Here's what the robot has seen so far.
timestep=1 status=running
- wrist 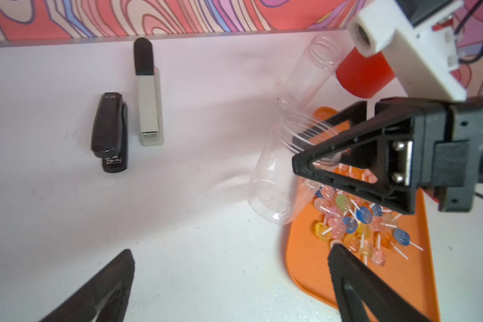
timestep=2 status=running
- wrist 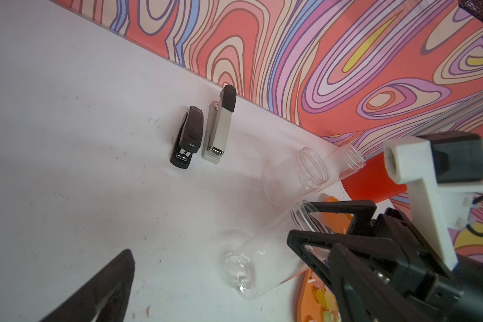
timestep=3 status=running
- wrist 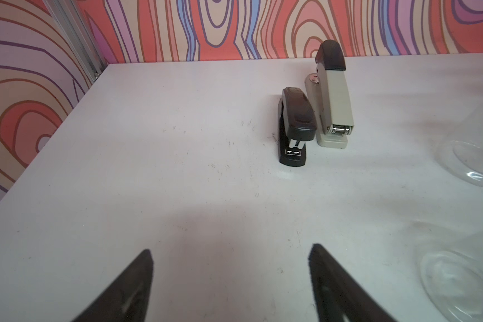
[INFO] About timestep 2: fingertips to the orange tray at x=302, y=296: 24.8 cm.
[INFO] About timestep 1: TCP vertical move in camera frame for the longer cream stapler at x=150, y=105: Up.
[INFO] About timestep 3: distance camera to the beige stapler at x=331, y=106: 21.6 cm.
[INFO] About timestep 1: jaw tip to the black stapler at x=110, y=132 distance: 20.2 cm.
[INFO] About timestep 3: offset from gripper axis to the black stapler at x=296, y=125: Right: 7.2 cm and up: 2.8 cm.
